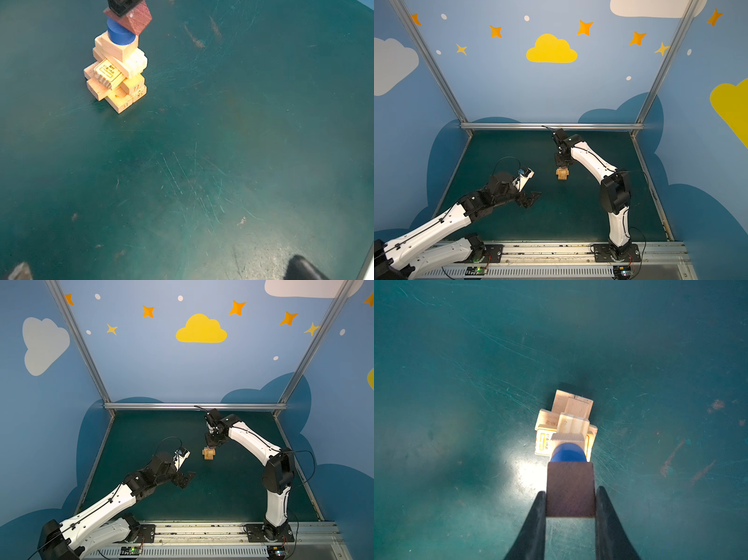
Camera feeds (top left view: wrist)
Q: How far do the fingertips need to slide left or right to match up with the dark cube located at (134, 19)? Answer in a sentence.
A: Centering the tool tip on the dark cube located at (134, 19) calls for a sideways translation of 0.018 m to the left.
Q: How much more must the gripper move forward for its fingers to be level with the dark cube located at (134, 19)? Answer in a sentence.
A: In the pointing direction, the distance still to close between the jaws and the dark cube located at (134, 19) is 0.194 m.
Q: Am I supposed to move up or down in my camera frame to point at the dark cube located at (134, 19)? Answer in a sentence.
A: For pointing at the dark cube located at (134, 19), the required shift in the wrist image is up.
